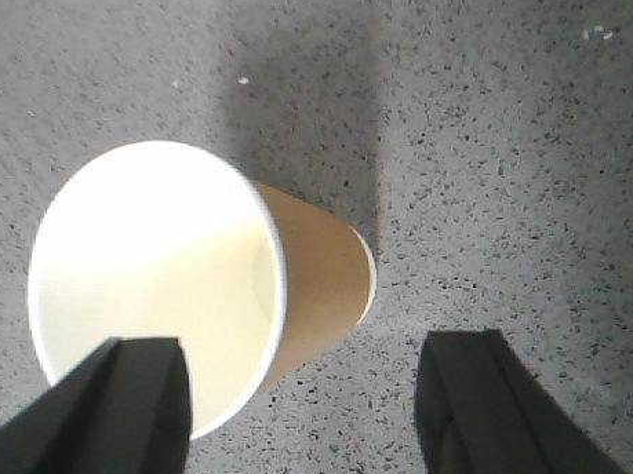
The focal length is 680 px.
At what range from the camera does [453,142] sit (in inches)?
11.78

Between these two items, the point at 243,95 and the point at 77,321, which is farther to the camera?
the point at 243,95

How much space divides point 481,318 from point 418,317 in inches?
1.06

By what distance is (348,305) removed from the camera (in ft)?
0.843

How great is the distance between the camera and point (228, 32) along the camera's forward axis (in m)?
0.350

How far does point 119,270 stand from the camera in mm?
231

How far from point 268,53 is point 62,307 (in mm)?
178

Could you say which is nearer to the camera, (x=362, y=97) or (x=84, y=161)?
(x=362, y=97)

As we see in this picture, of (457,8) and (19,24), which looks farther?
(19,24)

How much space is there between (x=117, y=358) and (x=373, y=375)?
8.58 inches

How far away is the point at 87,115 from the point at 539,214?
249 millimetres

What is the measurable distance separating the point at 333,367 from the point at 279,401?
0.032 meters

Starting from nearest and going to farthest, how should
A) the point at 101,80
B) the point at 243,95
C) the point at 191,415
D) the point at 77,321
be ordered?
the point at 191,415 < the point at 77,321 < the point at 243,95 < the point at 101,80

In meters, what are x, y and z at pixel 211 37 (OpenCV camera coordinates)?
(-0.055, -0.104, 0.353)

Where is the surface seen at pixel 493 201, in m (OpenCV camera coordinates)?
(0.075, -0.015, 0.291)

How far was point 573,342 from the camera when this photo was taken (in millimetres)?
276

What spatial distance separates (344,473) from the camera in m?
0.311

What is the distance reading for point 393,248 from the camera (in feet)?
1.009

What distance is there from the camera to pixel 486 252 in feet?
0.956

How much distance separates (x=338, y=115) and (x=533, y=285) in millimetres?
117

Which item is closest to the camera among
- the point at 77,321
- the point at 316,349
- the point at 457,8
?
the point at 77,321

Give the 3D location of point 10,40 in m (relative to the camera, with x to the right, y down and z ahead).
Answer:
(-0.187, -0.120, 0.409)

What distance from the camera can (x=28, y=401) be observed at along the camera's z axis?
1.282 ft
